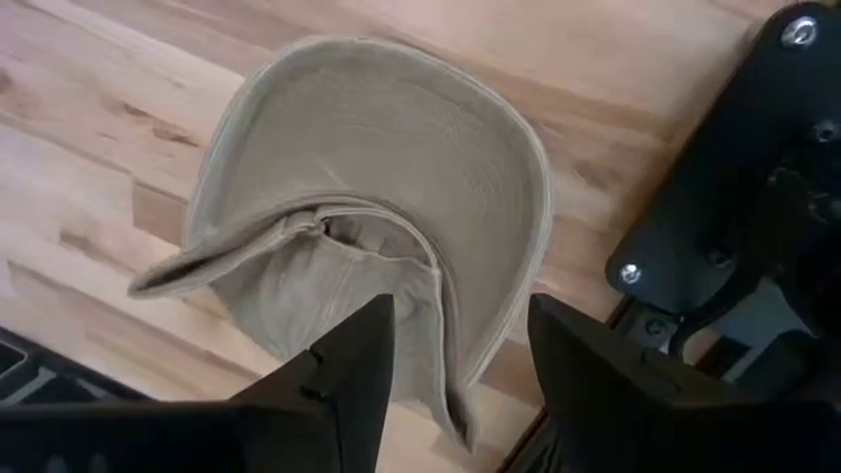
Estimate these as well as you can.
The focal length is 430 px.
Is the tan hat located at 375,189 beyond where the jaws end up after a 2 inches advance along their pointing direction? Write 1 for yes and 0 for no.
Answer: 1
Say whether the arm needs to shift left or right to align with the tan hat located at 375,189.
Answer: Left.
